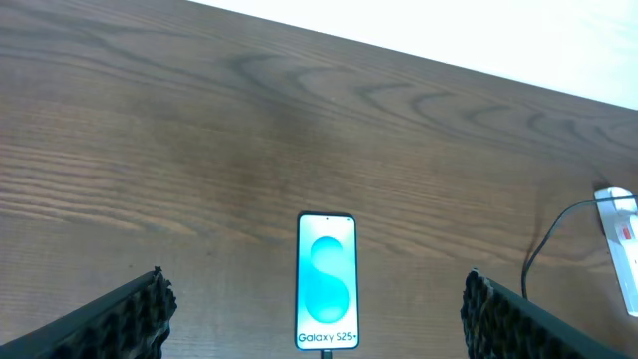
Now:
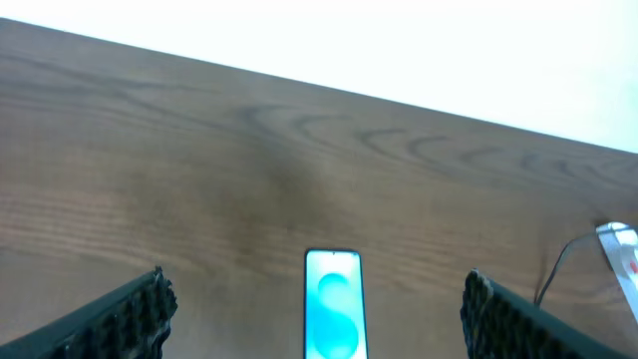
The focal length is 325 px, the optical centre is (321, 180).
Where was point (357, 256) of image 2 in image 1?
[351, 221]
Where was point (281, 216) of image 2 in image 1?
[274, 178]
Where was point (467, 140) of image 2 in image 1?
[473, 96]
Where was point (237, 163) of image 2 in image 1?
[228, 120]
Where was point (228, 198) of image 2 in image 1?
[219, 159]
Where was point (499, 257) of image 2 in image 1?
[495, 221]
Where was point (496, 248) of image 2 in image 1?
[493, 212]
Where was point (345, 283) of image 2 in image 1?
[338, 247]
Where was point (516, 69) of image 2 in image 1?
[536, 18]
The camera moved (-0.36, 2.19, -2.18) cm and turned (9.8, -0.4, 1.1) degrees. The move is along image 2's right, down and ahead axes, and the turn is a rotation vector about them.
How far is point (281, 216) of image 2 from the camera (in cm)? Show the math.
Match in image 1: (274, 178)
Lens distortion: small
Without the rotation = (274, 178) rotated by (-9.8, 0.4, -1.1) degrees = (276, 235)
Shift in y = 235 - 216 = 19 px
Pixels from centre = 235 - 180 = 55 px
Depth = (focal length * move down - pixels from centre * move ahead) / shift = (325 * 2.19 - 55 * (-2.18)) / 19 = (711.75 - (-119.9)) / 19 = 831.65 / 19 = 43.8 cm
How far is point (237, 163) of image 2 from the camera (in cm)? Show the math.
Match in image 1: (228, 120)
Lens distortion: small
Without the rotation = (228, 120) rotated by (-9.8, 0.4, -1.1) degrees = (231, 178)
Shift in y = 178 - 163 = 15 px
Pixels from centre = 178 - 180 = -2 px
Depth = (focal length * move down - pixels from centre * move ahead) / shift = (325 * 2.19 - (-2) * (-2.18)) / 15 = (711.75 - 4.36) / 15 = 707.39 / 15 = 47.2 cm
